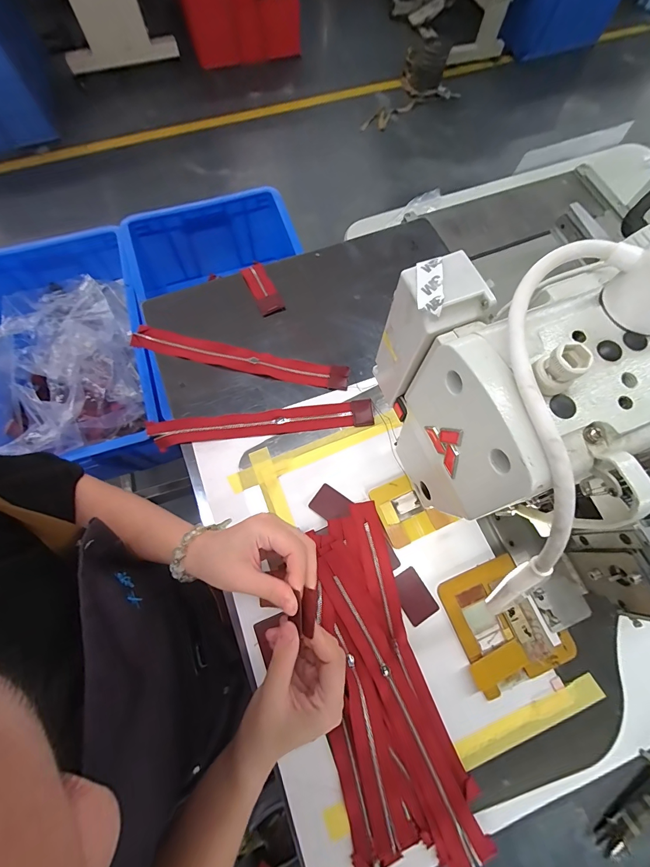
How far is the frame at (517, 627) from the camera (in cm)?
37.4
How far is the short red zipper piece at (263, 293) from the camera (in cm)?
51.0
